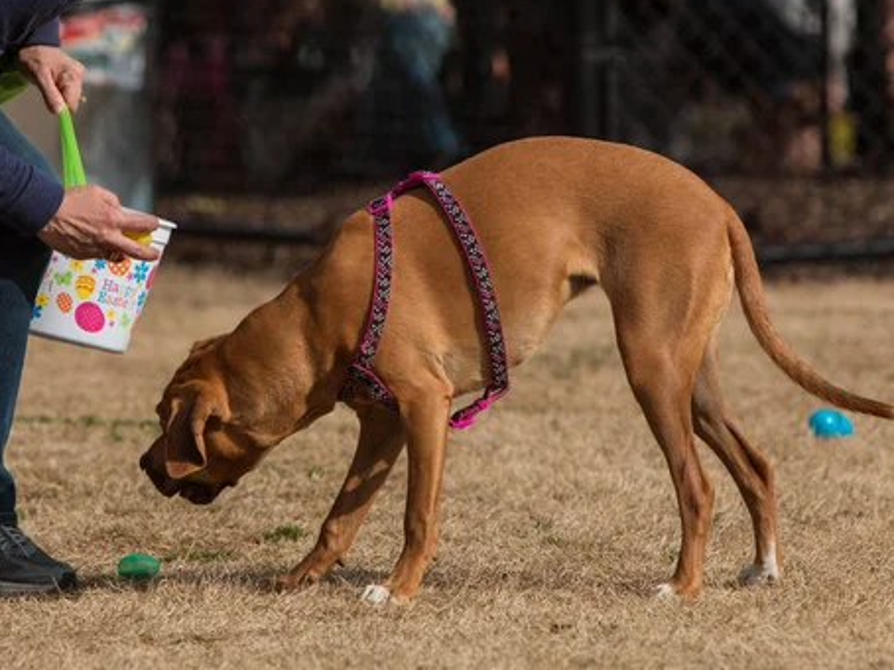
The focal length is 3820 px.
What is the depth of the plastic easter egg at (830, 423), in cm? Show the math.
Opposite edges: (807, 423), (853, 423)
Physical size ≈ 12.6 cm
Size in pixels = 853 - 807 = 46 px
Depth = focal length · physical size / size in pixels = 3820 · 12.6 / 46 = 1046.3 cm
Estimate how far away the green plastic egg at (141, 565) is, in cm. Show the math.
Opposite edges: (116, 565), (161, 566)
Physical size ≈ 9.1 cm
Size in pixels = √((161 - 116)² + (566 - 565)²) = 45 px
Depth = focal length · physical size / size in pixels = 3820 · 9.1 / 45 = 772.5 cm
